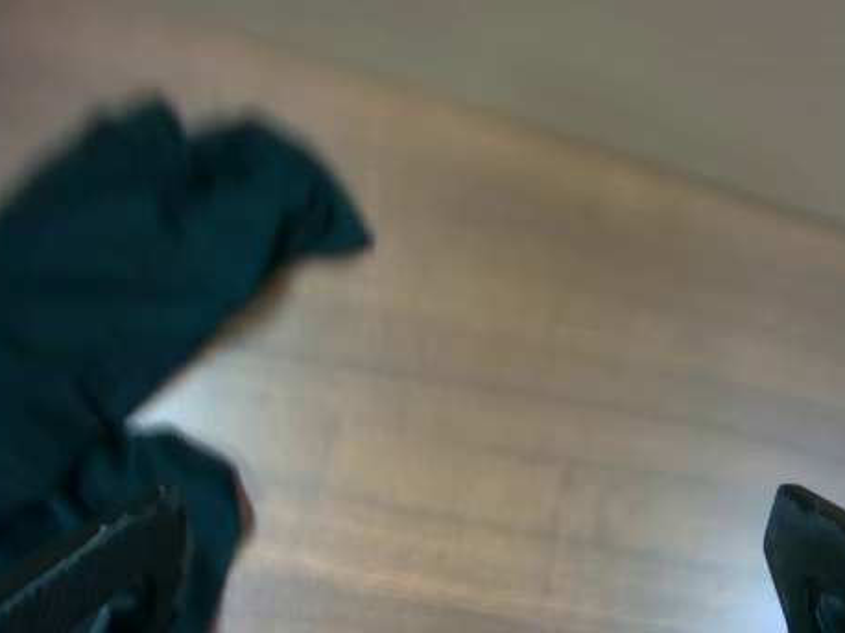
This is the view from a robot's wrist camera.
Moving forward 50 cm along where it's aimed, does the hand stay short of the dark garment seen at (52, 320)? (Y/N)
N

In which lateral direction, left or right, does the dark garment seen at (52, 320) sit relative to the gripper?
left

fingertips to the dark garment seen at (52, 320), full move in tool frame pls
left: 27.0 cm; down: 10.0 cm; forward: 25.6 cm

